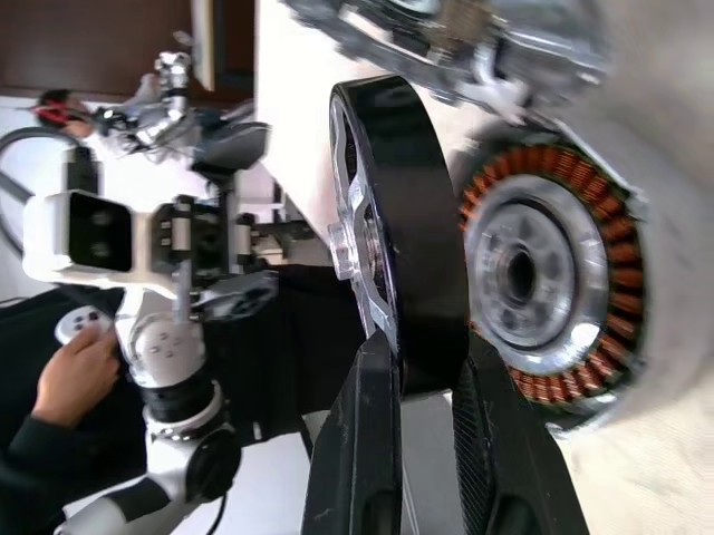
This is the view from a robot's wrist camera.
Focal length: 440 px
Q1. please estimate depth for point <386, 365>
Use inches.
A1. 3.0 in

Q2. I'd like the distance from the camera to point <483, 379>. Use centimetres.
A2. 7.5 cm

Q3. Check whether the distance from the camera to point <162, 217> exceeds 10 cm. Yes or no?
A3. yes

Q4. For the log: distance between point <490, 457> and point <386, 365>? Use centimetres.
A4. 2.2 cm

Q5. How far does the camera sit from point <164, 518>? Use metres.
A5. 0.331 m

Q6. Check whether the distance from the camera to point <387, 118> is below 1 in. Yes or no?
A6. no

